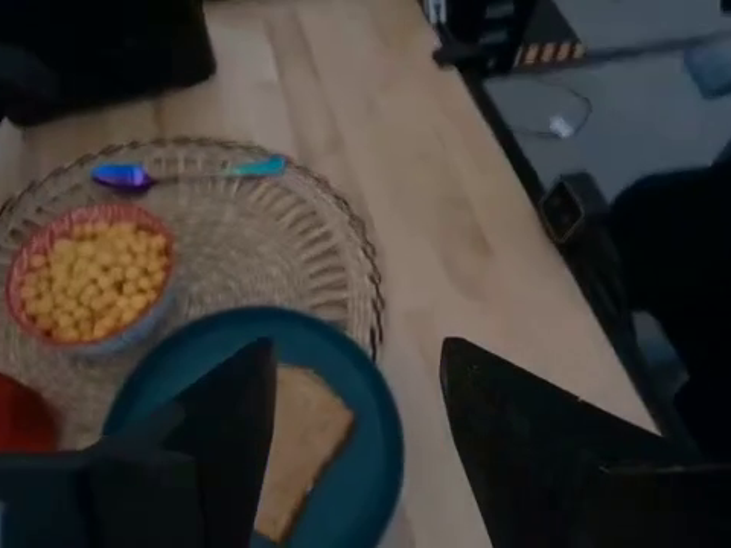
<question>Is the separation between the plate seen at (355, 399) and the camera under 20 inches? Answer yes or no.</question>
<answer>yes</answer>
<question>what is distance between the spot at (285, 49) and the spot at (478, 404)
Measure in inches.</question>
<answer>22.5 inches</answer>
<question>Of the spot at (277, 63) and the spot at (644, 433), is the latter farther from the camera? Answer yes or no.</question>
<answer>no</answer>
<question>Determine whether the spot at (0, 168) is positioned farther from the camera than the spot at (478, 404). Answer yes or no.</question>
<answer>yes</answer>
<question>Based on this photo, what's the distance between the spot at (0, 168) and the plate seen at (355, 399)? Measure in inches.</question>
<answer>16.5 inches</answer>
<question>From where the camera stands, is the spot at (285, 49) or the spot at (101, 317) closer?</question>
<answer>the spot at (101, 317)</answer>
<question>Tell me the distance from the camera to the spot at (189, 55). Measure in inches.</question>
<answer>19.7 inches</answer>
